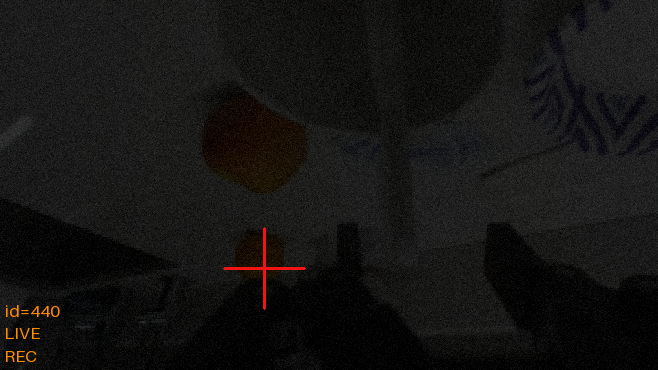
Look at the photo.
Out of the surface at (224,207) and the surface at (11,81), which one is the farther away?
surface at (224,207)

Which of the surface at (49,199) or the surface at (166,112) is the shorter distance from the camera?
surface at (166,112)

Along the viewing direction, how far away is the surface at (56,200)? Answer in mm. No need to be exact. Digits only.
581

